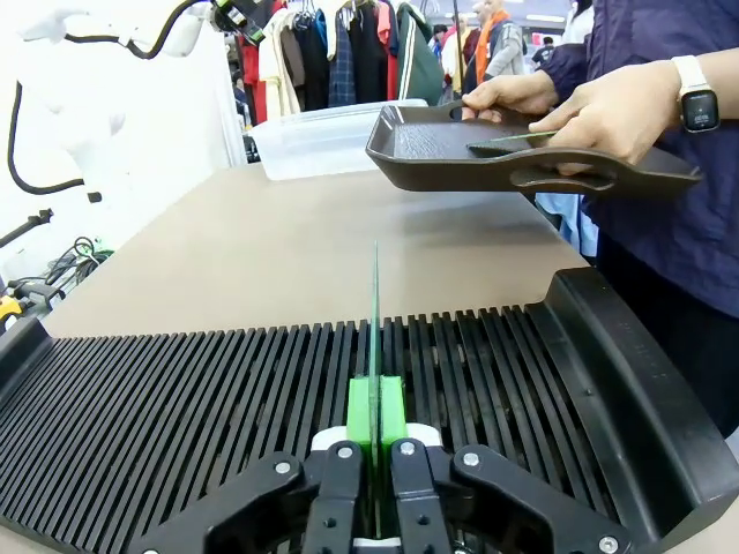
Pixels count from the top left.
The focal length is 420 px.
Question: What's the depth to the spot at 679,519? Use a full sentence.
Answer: The camera is separated from the spot at 679,519 by 4.2 inches.

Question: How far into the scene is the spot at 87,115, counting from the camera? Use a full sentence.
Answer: The photo places the spot at 87,115 at a depth of 27.7 inches.

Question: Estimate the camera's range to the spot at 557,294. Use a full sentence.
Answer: The spot at 557,294 has a depth from the camera of 9.6 inches.

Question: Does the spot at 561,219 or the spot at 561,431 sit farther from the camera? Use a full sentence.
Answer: From the camera's viewpoint, the farther of the spot at 561,219 and the spot at 561,431 is the spot at 561,219.

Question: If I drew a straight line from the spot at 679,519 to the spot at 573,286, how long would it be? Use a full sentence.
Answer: The direct distance between the spot at 679,519 and the spot at 573,286 works out to 6.1 inches.

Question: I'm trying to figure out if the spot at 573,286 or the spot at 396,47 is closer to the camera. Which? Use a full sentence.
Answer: In this photo, of the spot at 573,286 and the spot at 396,47, the one closer to the camera is the spot at 573,286.

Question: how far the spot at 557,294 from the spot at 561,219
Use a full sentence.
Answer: As the crow flies, the spot at 557,294 to the spot at 561,219 is 69.6 inches.

